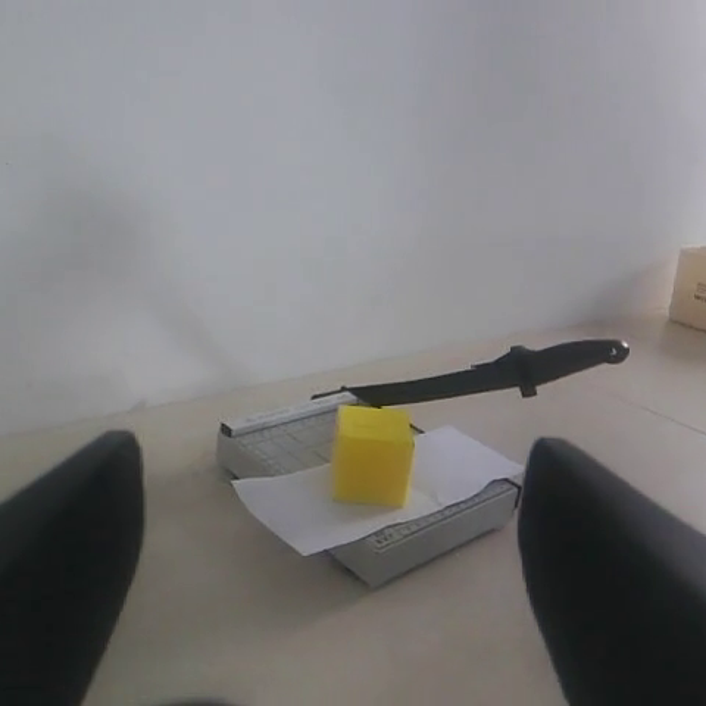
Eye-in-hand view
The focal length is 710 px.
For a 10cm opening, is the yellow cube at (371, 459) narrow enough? yes
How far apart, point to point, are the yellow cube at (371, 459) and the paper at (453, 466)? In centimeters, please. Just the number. 12.2
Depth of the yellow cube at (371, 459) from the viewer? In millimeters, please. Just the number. 577
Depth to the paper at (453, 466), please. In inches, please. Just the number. 26.2
